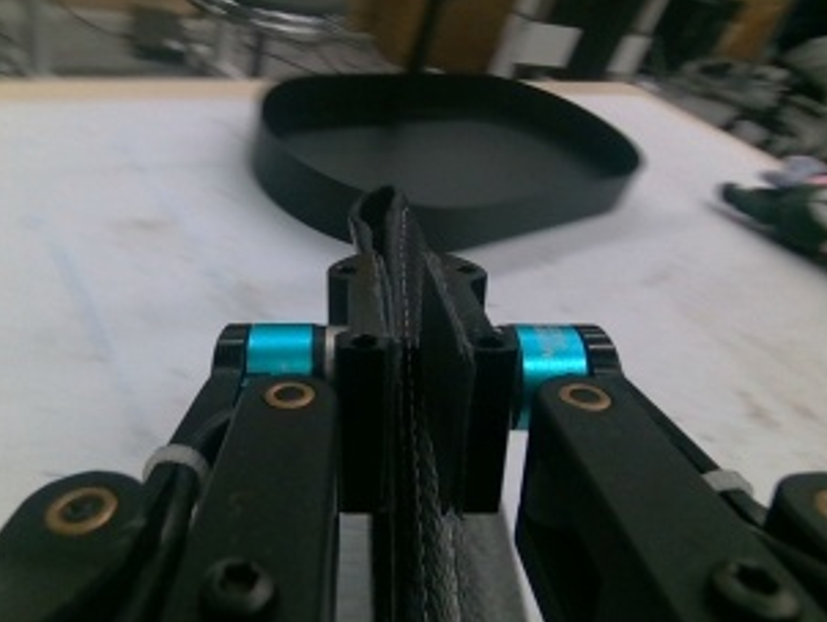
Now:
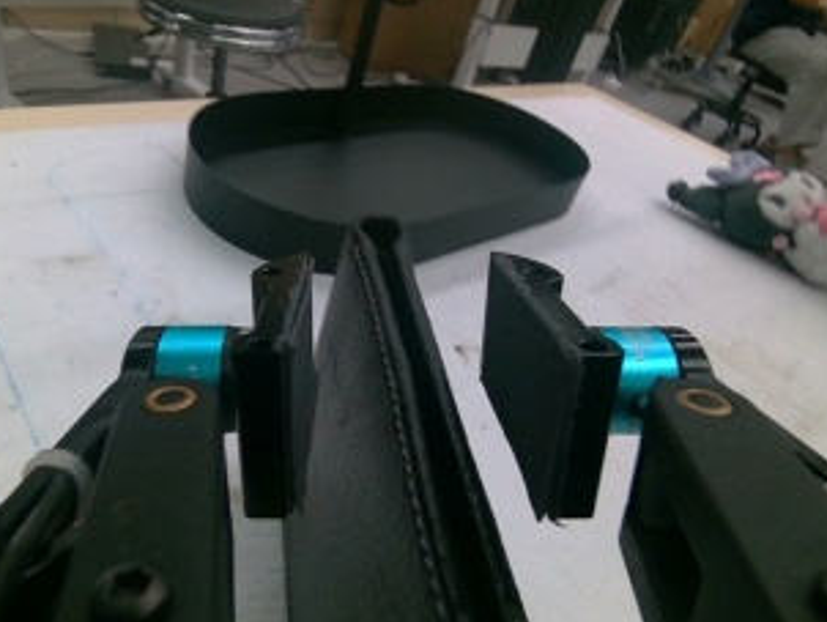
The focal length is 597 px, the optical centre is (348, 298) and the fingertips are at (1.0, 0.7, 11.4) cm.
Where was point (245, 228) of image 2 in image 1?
[313, 204]
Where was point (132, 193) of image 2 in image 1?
[199, 165]
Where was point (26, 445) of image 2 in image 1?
[118, 396]
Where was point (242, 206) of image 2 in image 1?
[313, 183]
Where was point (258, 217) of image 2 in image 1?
[329, 194]
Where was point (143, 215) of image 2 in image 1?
[210, 186]
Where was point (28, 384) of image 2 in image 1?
[117, 340]
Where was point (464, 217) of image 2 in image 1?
[514, 206]
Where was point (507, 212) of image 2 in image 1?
[556, 204]
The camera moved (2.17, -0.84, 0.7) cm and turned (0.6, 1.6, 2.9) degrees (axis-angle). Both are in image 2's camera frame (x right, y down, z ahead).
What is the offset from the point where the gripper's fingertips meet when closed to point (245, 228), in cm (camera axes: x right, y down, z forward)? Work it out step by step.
Match in image 1: (313, 204)
Lens distortion: small
Without the rotation = (313, 204) rotated by (-0.6, -1.6, -2.9) degrees = (292, 213)
Parallax in x = 292 - 245 = 47 px
Pixels from centre = 292 - 348 = -56 px
Depth = (focal length * move right - pixels from centre * move ahead) / parallax = (597 * 2.17 - (-56) * 0.7) / 47 = (1295.49 - (-39.2)) / 47 = 1334.69 / 47 = 28.4 cm
Right of the camera = (x - centre x) * depth / focal length = (245 - 348) * 28.4 / 597 = -4.9 cm
Down from the camera = (y - centre y) * depth / focal length = (228 - 298) * 28.4 / 597 = -3.3 cm
From the fingertips = (right, down, depth) - fingertips = (-4.9, -3.3, 28.4) - (1.0, 0.7, 11.4) = (-5.9, -4.0, 17.0) cm
Between the fingers? no
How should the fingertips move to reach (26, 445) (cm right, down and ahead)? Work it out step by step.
Match in image 1: (118, 396)
Lens distortion: small
Without the rotation = (118, 396) rotated by (-0.6, -1.6, -2.9) degrees = (104, 416)
Parallax in x = 104 - 26 = 78 px
Pixels from centre = 104 - 348 = -244 px
Depth = (focal length * move right - pixels from centre * move ahead) / parallax = (597 * 2.17 - (-244) * 0.7) / 78 = (1295.49 - (-170.8)) / 78 = 1466.29 / 78 = 18.8 cm
Right of the camera = (x - centre x) * depth / focal length = (26 - 348) * 18.8 / 597 = -10.1 cm
Down from the camera = (y - centre y) * depth / focal length = (445 - 298) * 18.8 / 597 = 4.6 cm
From the fingertips = (right, down, depth) - fingertips = (-10.1, 4.6, 18.8) - (1.0, 0.7, 11.4) = (-11.1, 3.9, 7.4) cm
Between the fingers? no
